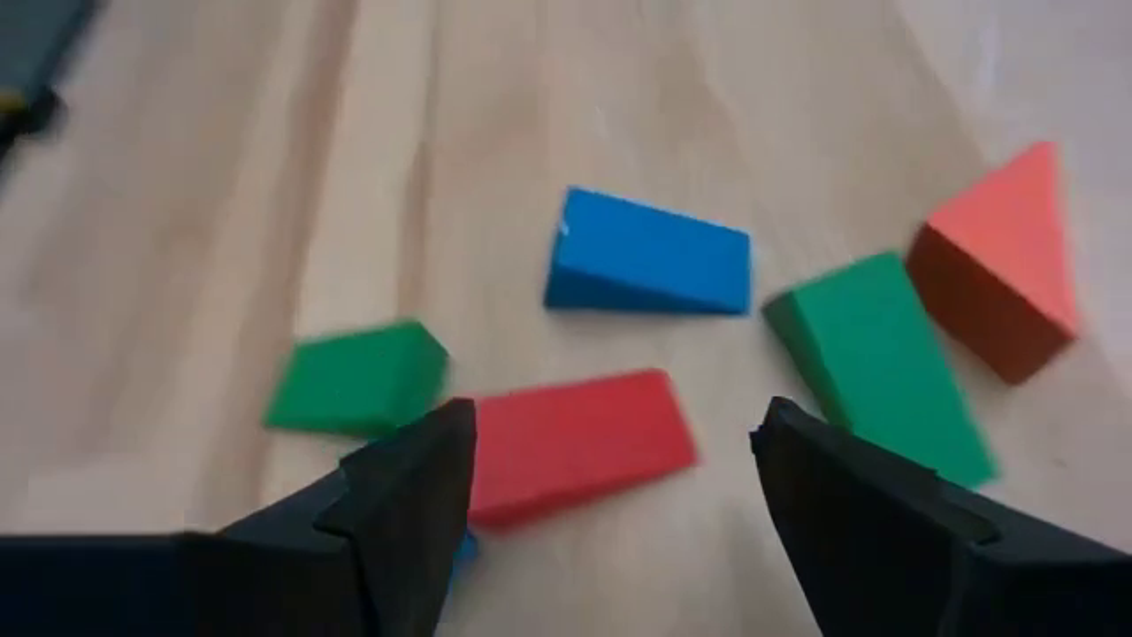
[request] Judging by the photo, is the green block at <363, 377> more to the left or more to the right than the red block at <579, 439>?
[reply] Left
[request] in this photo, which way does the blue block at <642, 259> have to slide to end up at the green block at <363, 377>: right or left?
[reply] Left
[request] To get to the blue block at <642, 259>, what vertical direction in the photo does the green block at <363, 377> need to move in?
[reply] Up
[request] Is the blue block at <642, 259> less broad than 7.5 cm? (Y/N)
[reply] Y
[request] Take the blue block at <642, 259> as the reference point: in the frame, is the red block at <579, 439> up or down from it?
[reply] Down
